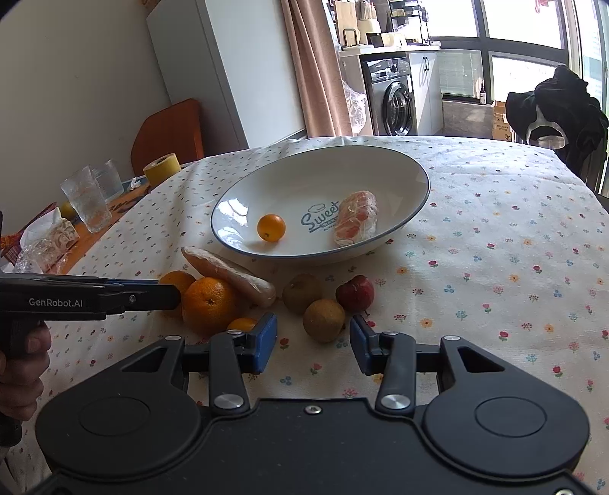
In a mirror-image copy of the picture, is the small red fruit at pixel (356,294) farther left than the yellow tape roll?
yes

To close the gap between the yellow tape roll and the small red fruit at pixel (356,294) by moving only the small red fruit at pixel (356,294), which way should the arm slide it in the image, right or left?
left

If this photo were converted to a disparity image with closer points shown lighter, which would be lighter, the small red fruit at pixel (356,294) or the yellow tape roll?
the small red fruit

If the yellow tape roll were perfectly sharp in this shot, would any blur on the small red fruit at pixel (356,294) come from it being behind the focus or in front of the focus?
in front of the focus

